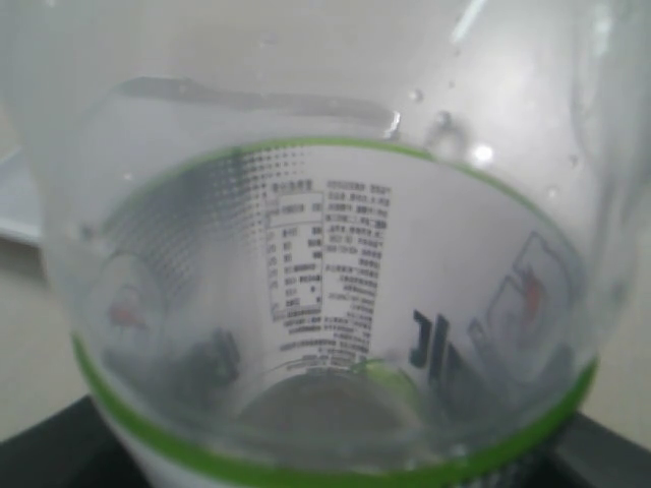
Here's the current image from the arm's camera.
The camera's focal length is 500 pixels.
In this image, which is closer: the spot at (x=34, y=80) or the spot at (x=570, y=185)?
spot at (x=570, y=185)
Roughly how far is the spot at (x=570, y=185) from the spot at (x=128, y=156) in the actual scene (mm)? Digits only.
293
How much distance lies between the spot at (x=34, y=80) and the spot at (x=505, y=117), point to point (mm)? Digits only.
421
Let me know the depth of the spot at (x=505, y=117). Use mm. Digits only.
341
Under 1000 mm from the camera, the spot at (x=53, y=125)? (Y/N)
Y
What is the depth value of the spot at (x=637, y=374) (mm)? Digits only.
201
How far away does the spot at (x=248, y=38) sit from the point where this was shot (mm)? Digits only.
457
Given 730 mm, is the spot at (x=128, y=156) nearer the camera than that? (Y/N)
Y
